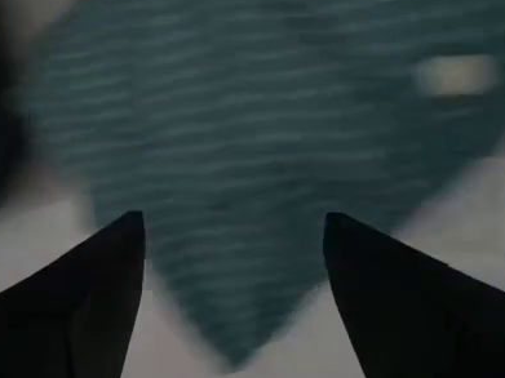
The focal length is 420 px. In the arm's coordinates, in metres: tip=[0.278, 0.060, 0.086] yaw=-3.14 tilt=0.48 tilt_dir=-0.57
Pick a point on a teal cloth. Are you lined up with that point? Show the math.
Teal cloth: pixel (233, 110)
Going straight down, the gripper lands at: (294, 176)
Offset right in the image ~ -0.029 m
Offset up in the image ~ 0.029 m
Image right, in the arm's axes = (cos(yaw), sin(yaw)) = (cos(-3.14), sin(-3.14)) = (-1.000, -0.002)
Image up, in the arm's axes = (-sin(yaw), cos(yaw)) = (0.002, -1.000)
Move = offset right * image right + offset up * image up = -0.029 * (-1.000, -0.002) + 0.029 * (0.002, -1.000) = (0.029, -0.029) m
Target = tip + move = (0.278, 0.060) + (0.029, -0.029) = (0.307, 0.031) m
Length of the move = sqrt(0.029**2 + (-0.029)**2) = 0.041 m
Lined up (within 0.02 m)? 0.041 >= 0.02, so no
